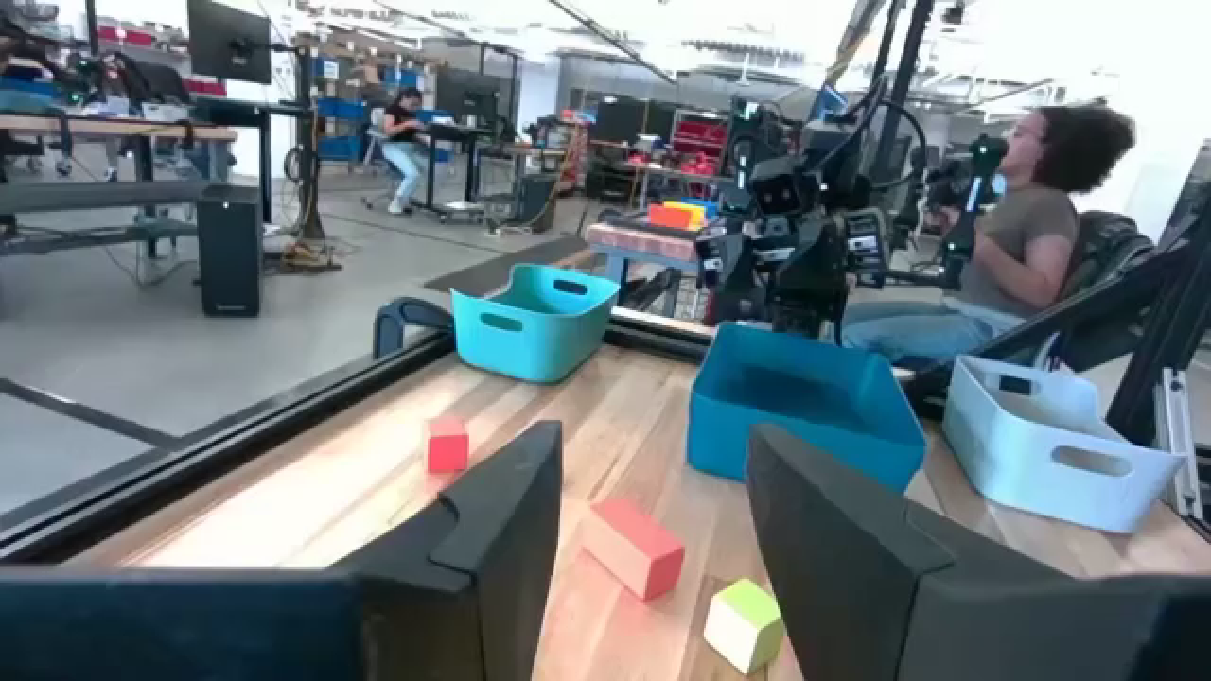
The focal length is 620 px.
<question>the red block @ (632, 545), width
(in cm) A rough figure will do.</question>
<answer>4</answer>
<question>Please tell me the depth of the teal bin @ (791, 381) as seen from the camera. (in cm) A rough figure will do.</question>
<answer>70</answer>
<question>Please, the length of the red block @ (632, 545) in cm? A rough figure will do.</question>
<answer>7</answer>
